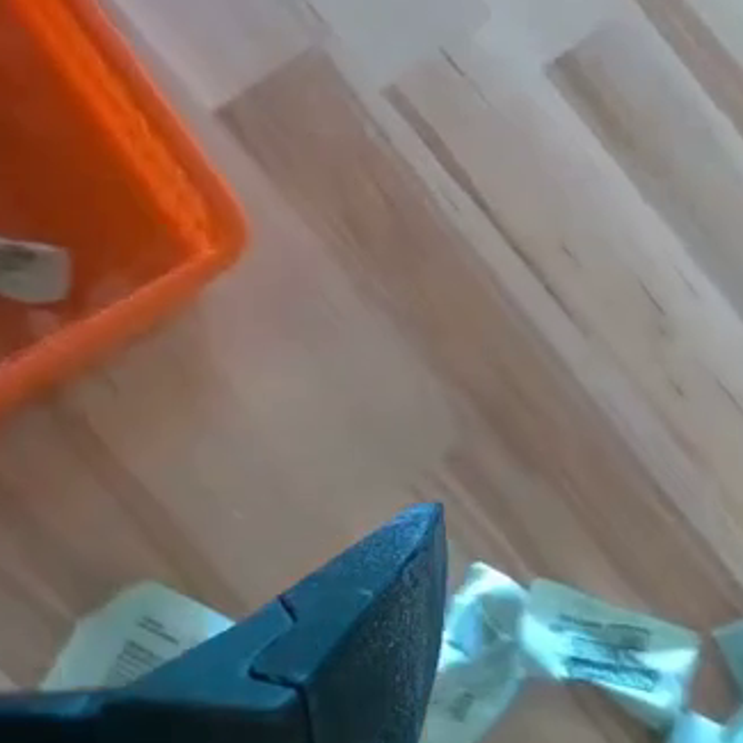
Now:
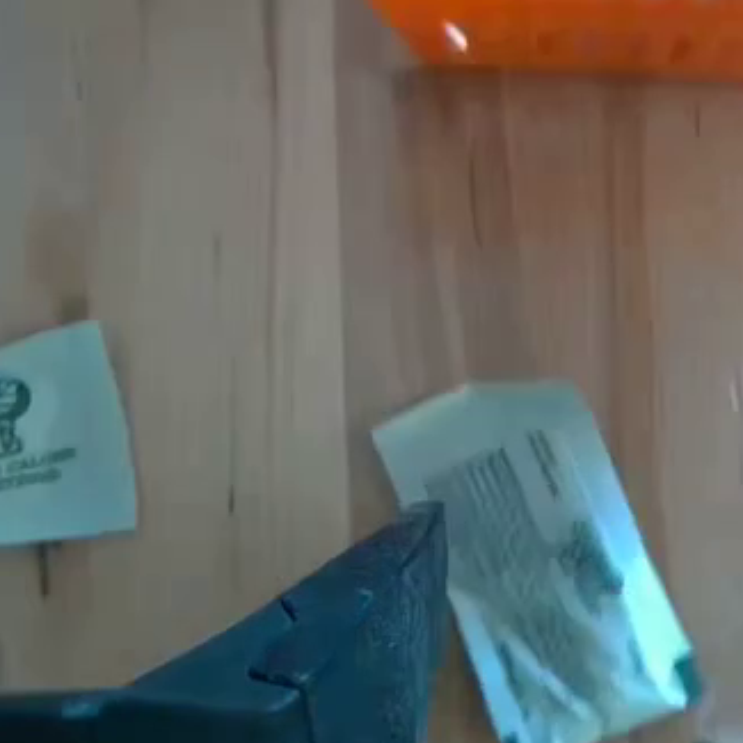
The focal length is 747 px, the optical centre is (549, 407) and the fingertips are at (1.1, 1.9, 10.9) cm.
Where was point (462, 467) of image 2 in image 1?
[114, 666]
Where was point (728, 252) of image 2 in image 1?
[178, 441]
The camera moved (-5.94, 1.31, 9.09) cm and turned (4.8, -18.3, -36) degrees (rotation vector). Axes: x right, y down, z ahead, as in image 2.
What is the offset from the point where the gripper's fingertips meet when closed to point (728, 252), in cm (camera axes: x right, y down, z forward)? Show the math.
Match in image 1: (178, 441)
Lens distortion: small
Without the rotation = (178, 441) rotated by (-4.8, 18.3, 36) degrees = (456, 360)
Shift in x = 456 - 728 = -272 px
Pixels from centre = 456 - 549 = -93 px
Depth = (focal length * move right - pixels from centre * move ahead) / shift = (747 * (-5.94) - (-93) * 9.09) / (-272) = (-4437.18 - (-845.37)) / (-272) = -3591.81 / (-272) = 13.2 cm
Right of the camera = (x - centre x) * depth / focal length = (728 - 549) * 13.2 / 747 = 3.2 cm
Down from the camera = (y - centre y) * depth / focal length = (252 - 407) * 13.2 / 747 = -2.7 cm
Offset = (right, down, depth) - fingertips = (3.2, -2.7, 13.2) - (1.1, 1.9, 10.9) = (2.1, -4.6, 2.3) cm
Would closing now pinch that exact spot? no
